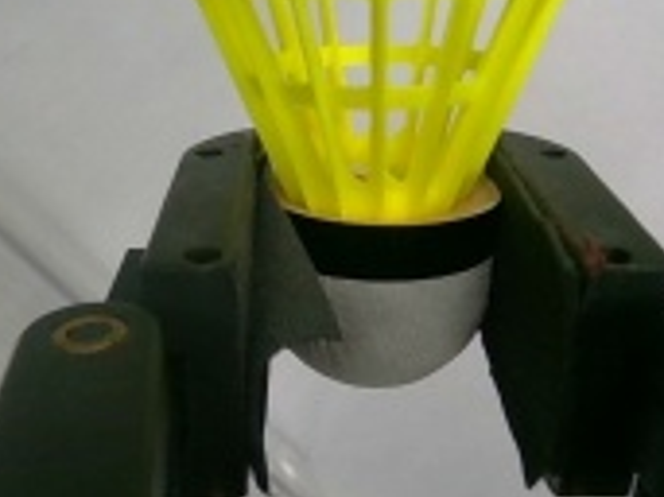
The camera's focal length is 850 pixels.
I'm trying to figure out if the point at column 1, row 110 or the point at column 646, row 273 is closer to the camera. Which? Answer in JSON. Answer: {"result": "point at column 646, row 273"}
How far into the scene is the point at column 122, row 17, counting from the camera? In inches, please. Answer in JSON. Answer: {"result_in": 8.8}
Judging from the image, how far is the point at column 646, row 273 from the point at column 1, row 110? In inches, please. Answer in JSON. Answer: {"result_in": 7.4}
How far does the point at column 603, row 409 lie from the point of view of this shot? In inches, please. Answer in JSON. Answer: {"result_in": 3.1}
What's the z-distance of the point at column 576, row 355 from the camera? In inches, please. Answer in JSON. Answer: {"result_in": 3.0}
